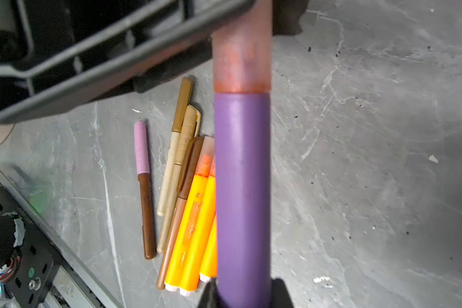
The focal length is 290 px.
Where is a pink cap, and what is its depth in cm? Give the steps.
Location: (141, 138)
Opposite edges: (138, 121), (143, 172)
Size in pixels = √((143 - 138)² + (172 - 121)²) = 51 px
Actual size ≈ 5.6 cm
Depth = focal length × actual size / size in pixels = 290 × 5.6 / 51 = 31.8 cm
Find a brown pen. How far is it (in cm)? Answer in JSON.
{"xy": [193, 151], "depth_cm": 28.1}
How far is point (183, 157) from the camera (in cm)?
28.0
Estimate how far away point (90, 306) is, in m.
0.309
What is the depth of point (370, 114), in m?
0.228
